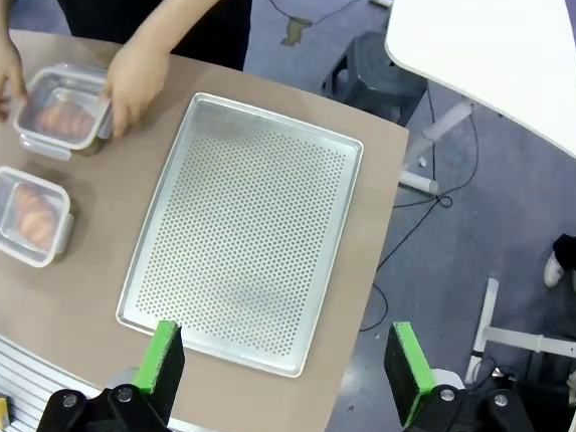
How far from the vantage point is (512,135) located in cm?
170.6

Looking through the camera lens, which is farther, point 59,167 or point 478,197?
point 478,197

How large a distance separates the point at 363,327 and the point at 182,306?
1.086 m

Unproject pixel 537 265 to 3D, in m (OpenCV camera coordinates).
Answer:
(1.321, 0.254, 1.600)

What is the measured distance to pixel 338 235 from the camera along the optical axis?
57.9cm

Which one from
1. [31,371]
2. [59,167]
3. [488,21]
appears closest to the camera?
[59,167]

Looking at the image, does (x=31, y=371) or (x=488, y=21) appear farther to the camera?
(x=488, y=21)

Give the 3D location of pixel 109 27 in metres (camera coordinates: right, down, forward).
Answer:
(-0.368, -0.393, 0.620)

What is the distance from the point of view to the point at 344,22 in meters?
1.708

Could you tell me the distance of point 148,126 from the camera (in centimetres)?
58.7

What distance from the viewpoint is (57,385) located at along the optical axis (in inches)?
23.78

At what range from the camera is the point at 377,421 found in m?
1.424

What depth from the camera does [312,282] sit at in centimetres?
56.9

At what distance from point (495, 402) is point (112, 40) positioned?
2.747 ft

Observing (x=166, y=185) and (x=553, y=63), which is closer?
(x=166, y=185)

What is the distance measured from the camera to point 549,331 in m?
1.550

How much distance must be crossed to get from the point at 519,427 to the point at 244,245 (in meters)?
0.519

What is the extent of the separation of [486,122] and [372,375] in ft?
4.581

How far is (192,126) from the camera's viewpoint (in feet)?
1.948

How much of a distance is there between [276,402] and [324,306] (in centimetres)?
17.6

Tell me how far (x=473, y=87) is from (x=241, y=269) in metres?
0.606

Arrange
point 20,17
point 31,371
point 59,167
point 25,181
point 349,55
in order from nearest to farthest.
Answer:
point 25,181, point 59,167, point 31,371, point 349,55, point 20,17

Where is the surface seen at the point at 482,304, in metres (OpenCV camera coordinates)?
(0.929, 0.420, 1.536)
